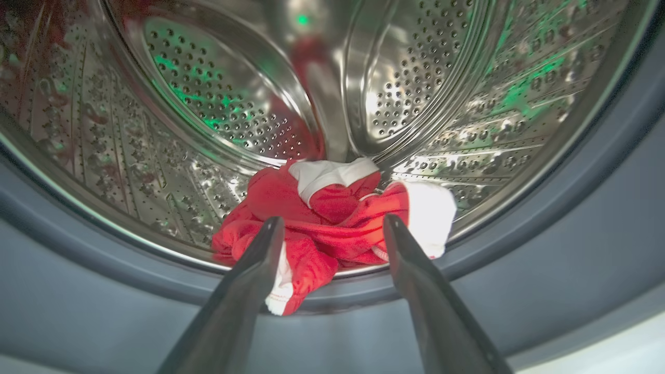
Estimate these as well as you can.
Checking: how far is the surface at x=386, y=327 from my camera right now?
0.153 meters

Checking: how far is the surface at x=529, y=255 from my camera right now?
0.125 meters

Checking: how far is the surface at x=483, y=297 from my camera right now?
0.134 meters

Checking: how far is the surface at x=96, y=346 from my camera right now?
0.124 meters

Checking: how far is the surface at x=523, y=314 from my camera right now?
0.118 meters

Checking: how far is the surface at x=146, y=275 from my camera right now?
0.167 meters

